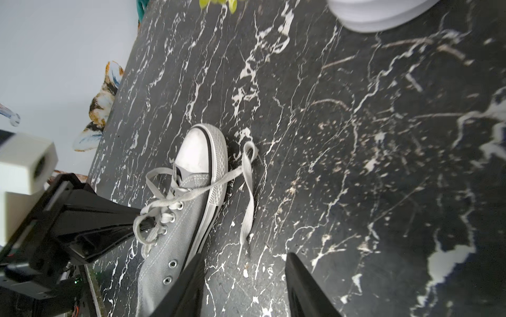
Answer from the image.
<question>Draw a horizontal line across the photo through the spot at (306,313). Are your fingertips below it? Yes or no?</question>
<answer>no</answer>
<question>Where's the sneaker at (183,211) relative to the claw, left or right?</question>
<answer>left</answer>
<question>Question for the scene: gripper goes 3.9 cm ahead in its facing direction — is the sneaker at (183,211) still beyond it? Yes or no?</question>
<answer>yes</answer>
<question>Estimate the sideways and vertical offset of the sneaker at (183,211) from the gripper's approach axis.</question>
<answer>left by 7.6 cm; down by 5.0 cm</answer>
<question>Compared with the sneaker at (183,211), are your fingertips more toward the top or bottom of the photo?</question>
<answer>bottom</answer>
